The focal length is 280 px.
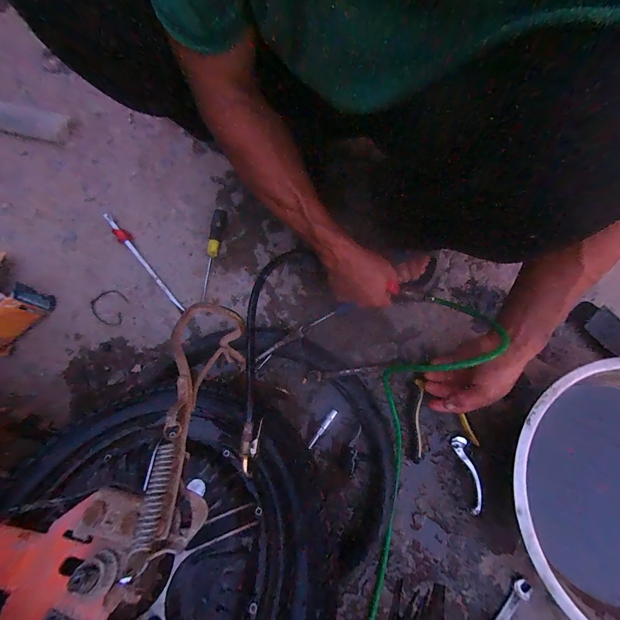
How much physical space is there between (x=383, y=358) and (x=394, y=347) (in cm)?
3.2

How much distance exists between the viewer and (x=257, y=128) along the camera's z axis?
0.323 metres

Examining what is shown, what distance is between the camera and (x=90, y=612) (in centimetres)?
19.1

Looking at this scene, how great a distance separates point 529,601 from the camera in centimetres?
41.9

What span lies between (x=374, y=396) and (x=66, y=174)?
2.619ft

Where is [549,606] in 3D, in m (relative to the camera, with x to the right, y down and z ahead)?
(0.362, 0.449, 0.420)

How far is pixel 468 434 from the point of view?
0.464 metres

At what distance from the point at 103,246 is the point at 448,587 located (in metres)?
0.869

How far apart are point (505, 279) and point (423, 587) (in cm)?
54.1

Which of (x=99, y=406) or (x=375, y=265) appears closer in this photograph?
(x=375, y=265)

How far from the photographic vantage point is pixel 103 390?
0.500 meters

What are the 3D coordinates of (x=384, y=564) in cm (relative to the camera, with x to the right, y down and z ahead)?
(11.7, 39.8, 43.4)

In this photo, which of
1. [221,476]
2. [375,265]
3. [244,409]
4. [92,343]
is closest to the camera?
[221,476]

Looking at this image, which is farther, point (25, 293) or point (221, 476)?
point (25, 293)

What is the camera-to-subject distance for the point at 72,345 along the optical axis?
1.732 feet

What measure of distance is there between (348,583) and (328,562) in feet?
0.126

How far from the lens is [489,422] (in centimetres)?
51.8

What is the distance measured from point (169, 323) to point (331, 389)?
0.333 m

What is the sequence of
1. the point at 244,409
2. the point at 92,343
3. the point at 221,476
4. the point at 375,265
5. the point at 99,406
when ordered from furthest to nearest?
1. the point at 92,343
2. the point at 99,406
3. the point at 375,265
4. the point at 244,409
5. the point at 221,476

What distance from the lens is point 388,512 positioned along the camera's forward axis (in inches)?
17.00

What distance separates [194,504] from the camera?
22.7cm

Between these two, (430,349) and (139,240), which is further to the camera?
(139,240)

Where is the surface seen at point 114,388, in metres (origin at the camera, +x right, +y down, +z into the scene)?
(-0.355, 0.143, 0.505)
